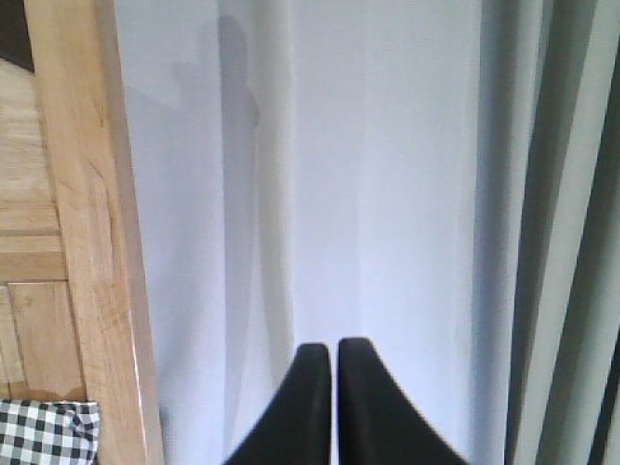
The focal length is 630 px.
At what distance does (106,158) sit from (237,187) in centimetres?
19.4

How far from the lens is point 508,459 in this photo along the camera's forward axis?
1001 mm

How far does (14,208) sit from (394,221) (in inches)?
16.41

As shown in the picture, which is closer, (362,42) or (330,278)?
(362,42)

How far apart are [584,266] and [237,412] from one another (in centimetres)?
53.7

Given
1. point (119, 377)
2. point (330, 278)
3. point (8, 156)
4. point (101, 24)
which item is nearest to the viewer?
point (101, 24)

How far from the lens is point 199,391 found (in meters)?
0.832

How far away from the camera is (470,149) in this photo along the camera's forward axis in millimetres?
731

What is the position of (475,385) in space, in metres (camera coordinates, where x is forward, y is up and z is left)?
(0.944, -0.229, -0.248)

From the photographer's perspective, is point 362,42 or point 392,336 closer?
point 362,42

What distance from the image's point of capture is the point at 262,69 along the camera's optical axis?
2.306 ft

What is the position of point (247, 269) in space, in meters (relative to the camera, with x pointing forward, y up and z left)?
(0.804, -0.047, 0.079)

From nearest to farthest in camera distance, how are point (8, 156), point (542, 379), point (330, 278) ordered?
point (8, 156), point (330, 278), point (542, 379)

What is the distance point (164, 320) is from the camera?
0.813 metres

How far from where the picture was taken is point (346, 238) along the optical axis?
769 mm

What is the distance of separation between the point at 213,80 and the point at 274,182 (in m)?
0.145

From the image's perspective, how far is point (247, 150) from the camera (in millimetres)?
763

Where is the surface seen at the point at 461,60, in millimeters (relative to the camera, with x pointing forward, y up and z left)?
(704, 193, -170)

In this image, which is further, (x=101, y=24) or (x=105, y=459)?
(x=105, y=459)

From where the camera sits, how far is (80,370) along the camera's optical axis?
715 millimetres

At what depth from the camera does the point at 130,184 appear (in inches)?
26.53

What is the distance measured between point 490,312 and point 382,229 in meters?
0.241

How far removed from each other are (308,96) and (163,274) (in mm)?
295
